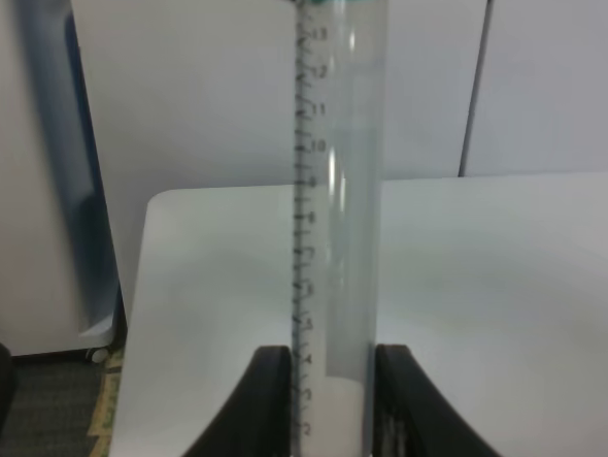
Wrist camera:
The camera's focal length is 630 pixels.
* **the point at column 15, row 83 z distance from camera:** 33.5 inches
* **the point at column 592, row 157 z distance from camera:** 27.2 inches
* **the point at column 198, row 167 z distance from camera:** 26.3 inches
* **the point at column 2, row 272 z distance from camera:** 40.8 inches
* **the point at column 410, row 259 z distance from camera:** 21.5 inches
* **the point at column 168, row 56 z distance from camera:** 23.5 inches
